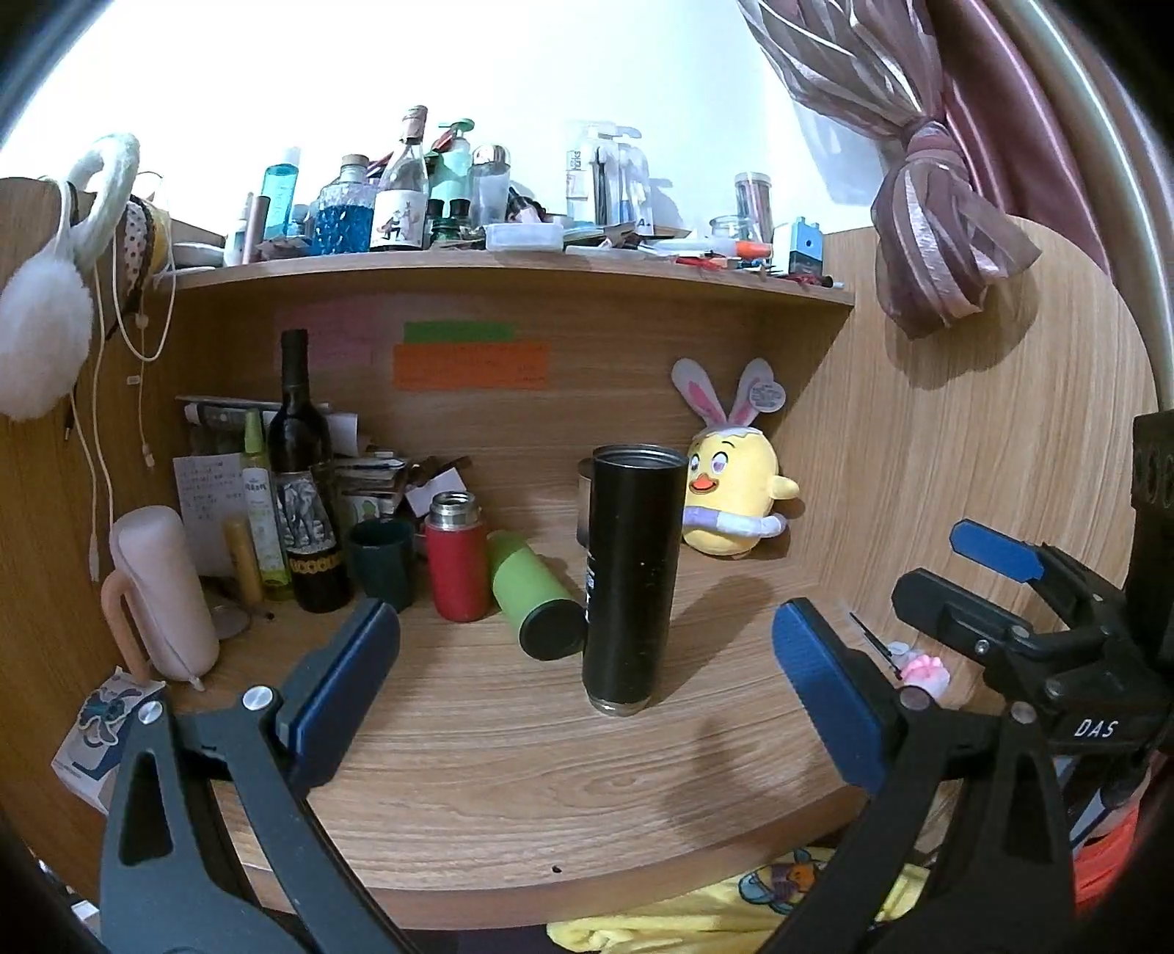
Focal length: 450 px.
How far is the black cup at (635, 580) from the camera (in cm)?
30.5
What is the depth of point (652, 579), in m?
0.28
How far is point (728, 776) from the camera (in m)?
0.26
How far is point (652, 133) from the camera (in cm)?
53.4
